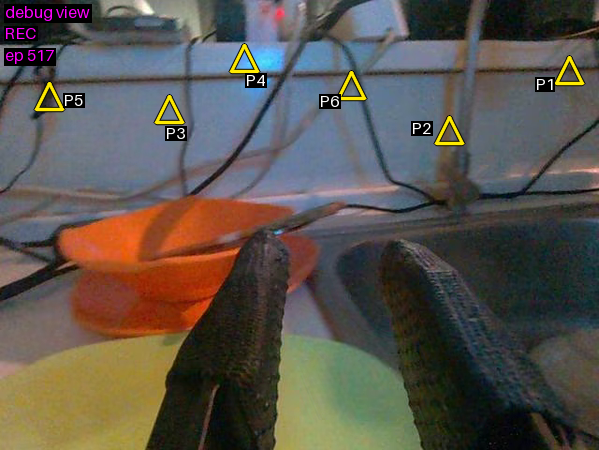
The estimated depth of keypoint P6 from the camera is 50cm.
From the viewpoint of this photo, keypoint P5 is 39cm away.
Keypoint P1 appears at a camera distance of 56cm.
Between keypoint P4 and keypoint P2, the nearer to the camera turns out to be keypoint P4.
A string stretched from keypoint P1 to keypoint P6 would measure 35cm.
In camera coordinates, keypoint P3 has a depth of 47cm.
